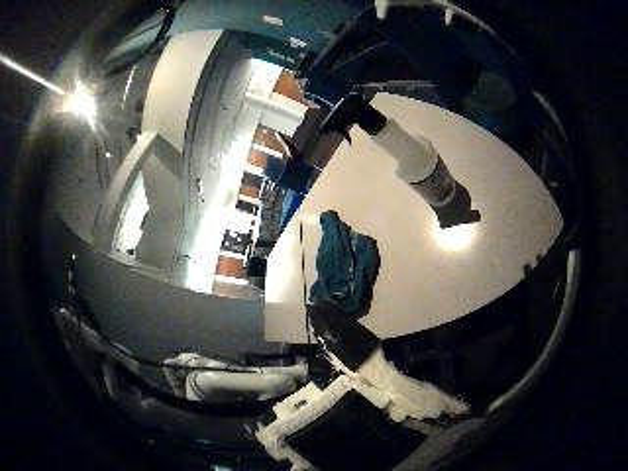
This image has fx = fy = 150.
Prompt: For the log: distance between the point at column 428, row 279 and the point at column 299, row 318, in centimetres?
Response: 60.5 centimetres

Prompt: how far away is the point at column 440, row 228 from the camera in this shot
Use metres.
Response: 0.238 metres

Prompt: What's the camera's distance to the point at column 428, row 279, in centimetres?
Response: 23.7 centimetres

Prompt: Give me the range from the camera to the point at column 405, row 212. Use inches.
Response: 12.8 inches

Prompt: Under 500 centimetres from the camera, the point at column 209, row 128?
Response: yes

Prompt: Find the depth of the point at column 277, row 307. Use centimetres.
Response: 97.8 centimetres

